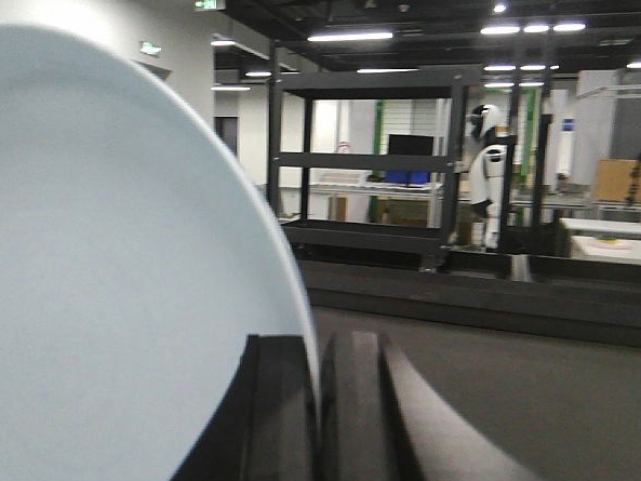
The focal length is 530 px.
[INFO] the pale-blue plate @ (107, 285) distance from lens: 15.0 cm
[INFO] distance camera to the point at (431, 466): 7.0 cm
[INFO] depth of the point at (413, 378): 9.6 cm
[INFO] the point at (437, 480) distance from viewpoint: 6.7 cm
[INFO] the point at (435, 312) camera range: 109.2 cm
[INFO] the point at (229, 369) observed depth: 14.1 cm
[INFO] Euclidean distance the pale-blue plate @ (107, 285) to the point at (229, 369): 4.3 cm
